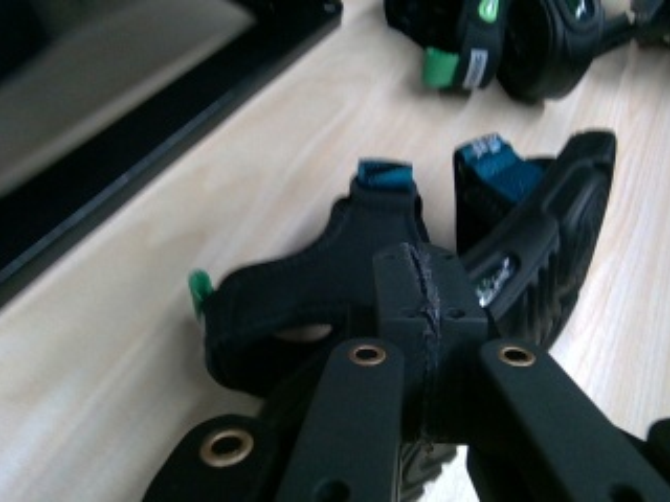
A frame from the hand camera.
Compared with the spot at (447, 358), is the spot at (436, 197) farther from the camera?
yes
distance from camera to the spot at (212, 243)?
20.0 centimetres
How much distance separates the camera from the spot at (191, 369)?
17.3 centimetres
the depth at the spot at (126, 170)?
19.7 centimetres
